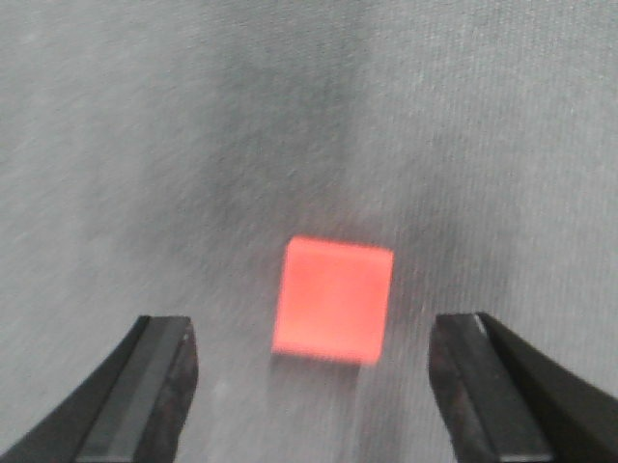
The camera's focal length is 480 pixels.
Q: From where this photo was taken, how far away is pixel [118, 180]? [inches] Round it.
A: 7 in
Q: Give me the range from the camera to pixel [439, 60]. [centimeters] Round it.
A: 18 cm
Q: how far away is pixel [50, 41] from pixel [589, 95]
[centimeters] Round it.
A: 20 cm
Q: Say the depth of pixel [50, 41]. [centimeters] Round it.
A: 18 cm
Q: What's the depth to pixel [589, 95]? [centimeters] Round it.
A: 18 cm
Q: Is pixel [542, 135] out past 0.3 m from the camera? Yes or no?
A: no
